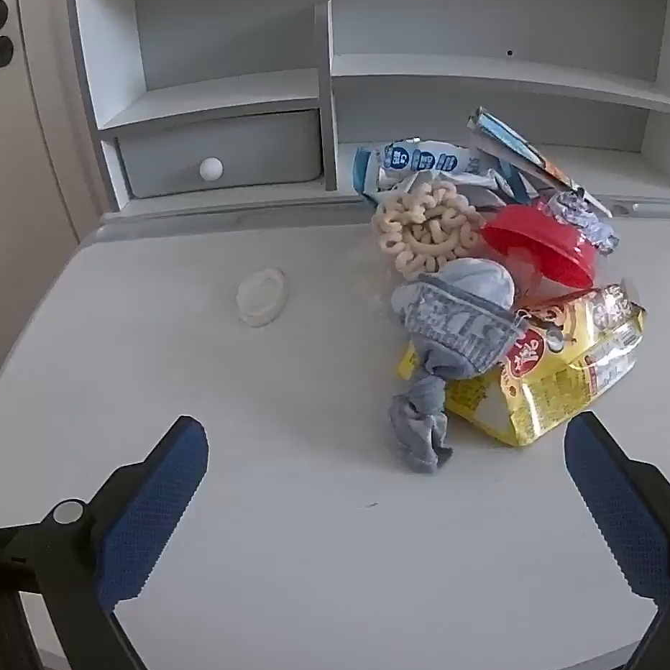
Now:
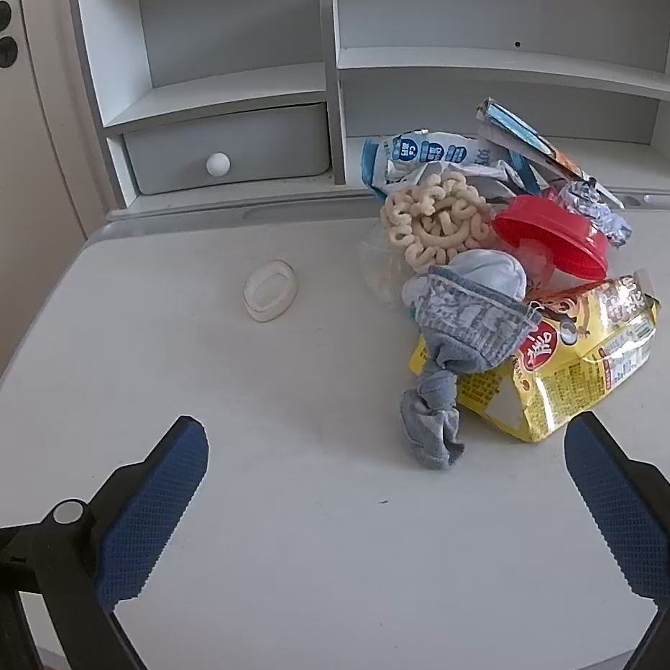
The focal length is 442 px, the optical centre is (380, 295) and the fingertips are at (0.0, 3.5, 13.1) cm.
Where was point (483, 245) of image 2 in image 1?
[472, 253]
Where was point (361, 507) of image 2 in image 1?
[353, 510]
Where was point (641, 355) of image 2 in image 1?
[627, 362]
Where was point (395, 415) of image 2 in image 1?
[384, 419]
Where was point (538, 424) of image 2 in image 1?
[525, 429]
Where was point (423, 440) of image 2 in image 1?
[411, 444]
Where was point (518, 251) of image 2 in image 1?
[507, 259]
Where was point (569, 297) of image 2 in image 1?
[556, 306]
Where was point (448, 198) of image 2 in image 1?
[438, 206]
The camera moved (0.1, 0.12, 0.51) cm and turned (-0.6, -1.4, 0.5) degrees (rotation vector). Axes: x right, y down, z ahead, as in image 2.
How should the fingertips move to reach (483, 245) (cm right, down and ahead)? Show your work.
Match in image 1: (472, 253)
Lens distortion: small
With the camera's turn undone = (472, 253) rotated by (0.6, 1.4, -0.5) degrees = (483, 247)
Disparity in y = 247 − 245 = 2 px, too small to triangulate
Depth ≈ 27.8 cm
Right of the camera = (x − centre x) × depth / focal length = (483 − 380) × 27.8 / 442 = 6.5 cm
Down from the camera = (y − centre y) × depth / focal length = (245 − 295) × 27.8 / 442 = -3.1 cm
From the fingertips = (right, down, depth) − fingertips = (6.5, -3.1, 27.8) − (0.0, 3.5, 13.1) = (6.5, -6.6, 14.7) cm
Between the fingers? no
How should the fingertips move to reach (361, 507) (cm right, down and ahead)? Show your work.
Match in image 1: (353, 510)
Lens distortion: too large to triangulate
Depth ≈ 19.6 cm
Right of the camera ≈ -0.9 cm
Down from the camera ≈ 10.3 cm
From the fingertips = (right, down, depth) − fingertips = (-0.9, 10.3, 19.6) − (0.0, 3.5, 13.1) = (-0.9, 6.8, 6.5) cm
Between the fingers? no
